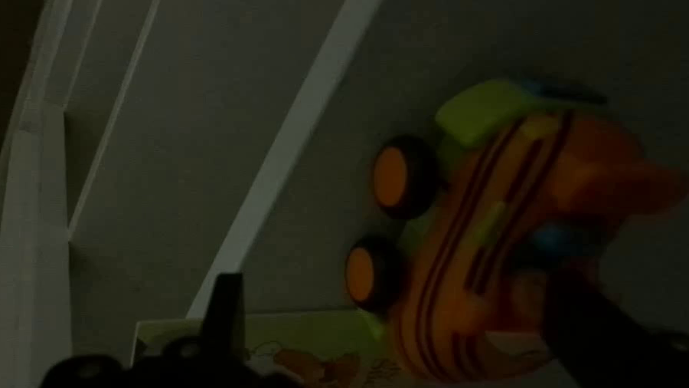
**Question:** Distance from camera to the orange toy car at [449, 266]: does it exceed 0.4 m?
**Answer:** No

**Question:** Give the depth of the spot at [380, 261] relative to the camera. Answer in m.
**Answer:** 0.206

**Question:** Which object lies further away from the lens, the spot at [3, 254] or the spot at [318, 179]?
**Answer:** spot at [3, 254]

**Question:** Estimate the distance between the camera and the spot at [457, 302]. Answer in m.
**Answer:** 0.188

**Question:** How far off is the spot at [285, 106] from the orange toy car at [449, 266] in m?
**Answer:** 0.327

